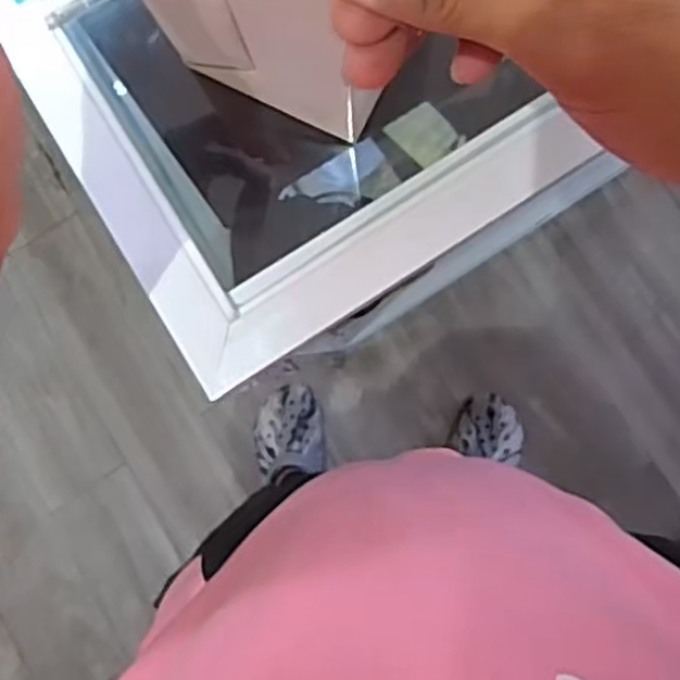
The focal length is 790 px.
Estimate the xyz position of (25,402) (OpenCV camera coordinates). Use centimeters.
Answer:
(-55.7, 9.6, 143.9)

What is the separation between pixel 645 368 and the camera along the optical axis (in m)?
1.415

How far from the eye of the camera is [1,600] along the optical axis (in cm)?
143.3

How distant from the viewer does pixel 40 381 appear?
144.1cm

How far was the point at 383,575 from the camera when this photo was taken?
341 mm

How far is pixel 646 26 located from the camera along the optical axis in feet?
0.457

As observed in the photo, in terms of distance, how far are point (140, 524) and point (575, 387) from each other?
0.792 m

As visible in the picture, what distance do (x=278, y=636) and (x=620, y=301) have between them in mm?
1227

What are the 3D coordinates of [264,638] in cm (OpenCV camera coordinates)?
(-2.7, 10.3, 30.7)

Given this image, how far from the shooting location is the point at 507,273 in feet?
4.599

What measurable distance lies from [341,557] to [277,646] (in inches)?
2.65

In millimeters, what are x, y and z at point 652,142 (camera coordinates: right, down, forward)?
(63, -40, 155)

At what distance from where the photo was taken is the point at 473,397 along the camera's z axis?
4.591 ft

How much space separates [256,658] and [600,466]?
4.040 feet

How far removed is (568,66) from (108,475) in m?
1.402

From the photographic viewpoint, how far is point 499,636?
0.289 metres

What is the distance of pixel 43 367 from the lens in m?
1.439

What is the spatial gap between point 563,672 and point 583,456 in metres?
1.218
